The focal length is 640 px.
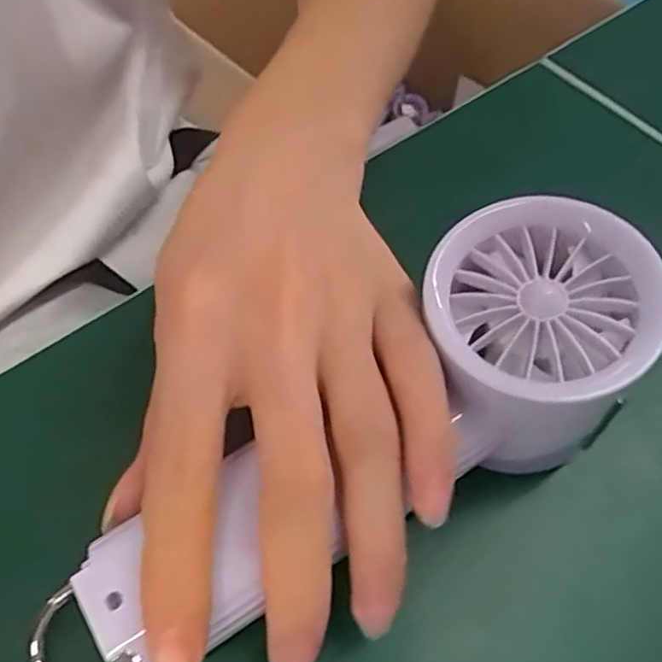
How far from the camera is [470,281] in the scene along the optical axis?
183 millimetres

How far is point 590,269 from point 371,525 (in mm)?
96

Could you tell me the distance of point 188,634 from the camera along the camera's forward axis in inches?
5.59

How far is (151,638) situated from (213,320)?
7.7cm

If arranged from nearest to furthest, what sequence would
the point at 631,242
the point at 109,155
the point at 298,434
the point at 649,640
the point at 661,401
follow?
the point at 298,434 → the point at 631,242 → the point at 109,155 → the point at 661,401 → the point at 649,640

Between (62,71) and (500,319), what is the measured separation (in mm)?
190

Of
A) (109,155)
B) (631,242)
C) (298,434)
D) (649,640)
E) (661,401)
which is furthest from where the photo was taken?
(649,640)

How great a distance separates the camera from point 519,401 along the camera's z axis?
0.156 m

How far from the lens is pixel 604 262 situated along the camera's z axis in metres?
0.180

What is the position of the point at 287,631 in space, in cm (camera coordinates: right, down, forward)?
(-1.1, 7.4, 15.1)

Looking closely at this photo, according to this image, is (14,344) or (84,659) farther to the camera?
(14,344)

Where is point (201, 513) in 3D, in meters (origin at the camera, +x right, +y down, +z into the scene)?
(-0.031, 0.044, 0.149)

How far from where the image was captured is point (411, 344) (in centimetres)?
16.7

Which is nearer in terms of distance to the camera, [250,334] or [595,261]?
[250,334]

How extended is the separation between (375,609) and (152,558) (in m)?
0.056

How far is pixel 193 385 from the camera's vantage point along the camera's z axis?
15.8 cm

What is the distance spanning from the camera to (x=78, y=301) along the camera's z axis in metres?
0.311

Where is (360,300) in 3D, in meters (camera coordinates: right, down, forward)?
(0.008, -0.008, 0.178)

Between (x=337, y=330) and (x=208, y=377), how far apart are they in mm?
36

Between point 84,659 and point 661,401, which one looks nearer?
point 84,659

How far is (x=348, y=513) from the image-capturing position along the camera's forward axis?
15.4 cm

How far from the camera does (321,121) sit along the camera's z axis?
0.234 metres

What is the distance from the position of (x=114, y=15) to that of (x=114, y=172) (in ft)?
0.204
